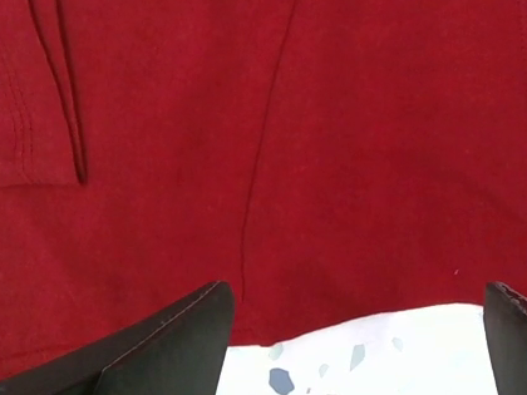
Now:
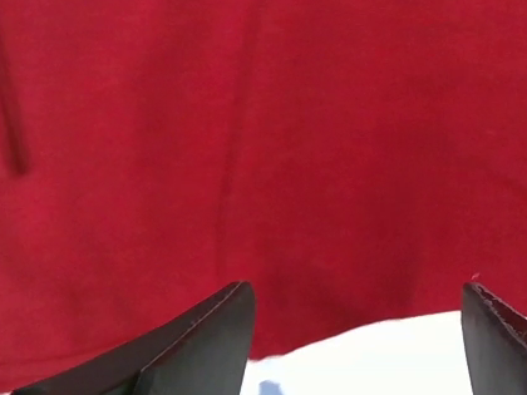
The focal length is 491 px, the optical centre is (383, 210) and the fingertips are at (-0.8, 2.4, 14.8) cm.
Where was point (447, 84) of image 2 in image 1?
[429, 112]
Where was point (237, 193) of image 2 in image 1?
[259, 201]
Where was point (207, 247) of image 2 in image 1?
[232, 246]
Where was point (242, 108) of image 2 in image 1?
[265, 131]
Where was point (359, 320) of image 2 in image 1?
[358, 311]
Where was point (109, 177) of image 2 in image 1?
[154, 186]
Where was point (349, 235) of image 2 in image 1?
[350, 236]
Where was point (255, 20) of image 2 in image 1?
[278, 62]
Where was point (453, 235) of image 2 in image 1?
[438, 237]
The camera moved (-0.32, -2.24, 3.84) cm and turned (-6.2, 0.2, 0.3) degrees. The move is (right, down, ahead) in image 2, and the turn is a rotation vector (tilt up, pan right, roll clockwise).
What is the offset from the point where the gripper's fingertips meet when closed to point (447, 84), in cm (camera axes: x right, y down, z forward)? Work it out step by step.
In image 1: (429, 112)
Lens distortion: small
Without the rotation = (429, 112) rotated by (6.2, -0.2, -0.3) degrees = (428, 55)
Parallax in y = 55 - 84 = -29 px
Pixels from centre = 55 - 210 = -155 px
Depth = (focal length * move down - pixels from centre * move ahead) / parallax = (491 * (-2.24) - (-155) * 3.84) / (-29) = (-1099.84 - (-595.2)) / (-29) = -504.64 / (-29) = 17.4 cm
Right of the camera = (x - centre x) * depth / focal length = (447 - 383) * 17.4 / 491 = 2.3 cm
Down from the camera = (y - centre y) * depth / focal length = (84 - 210) * 17.4 / 491 = -4.5 cm
Offset = (right, down, depth) - fingertips = (2.3, -4.5, 17.4) - (-0.8, 2.4, 14.8) = (3.1, -6.9, 2.6) cm
Between the fingers? no
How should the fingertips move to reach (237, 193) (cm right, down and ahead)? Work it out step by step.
In image 1: (259, 201)
Lens distortion: small
Without the rotation = (259, 201) rotated by (6.2, -0.2, -0.3) degrees = (256, 148)
Parallax in y = 148 - 193 = -45 px
Pixels from centre = 148 - 210 = -62 px
Depth = (focal length * move down - pixels from centre * move ahead) / parallax = (491 * (-2.24) - (-62) * 3.84) / (-45) = (-1099.84 - (-238.08)) / (-45) = -861.76 / (-45) = 19.2 cm
Right of the camera = (x - centre x) * depth / focal length = (237 - 383) * 19.2 / 491 = -5.7 cm
Down from the camera = (y - centre y) * depth / focal length = (193 - 210) * 19.2 / 491 = -0.7 cm
Offset = (right, down, depth) - fingertips = (-5.7, -0.7, 19.2) - (-0.8, 2.4, 14.8) = (-4.9, -3.1, 4.4) cm
Between the fingers? no
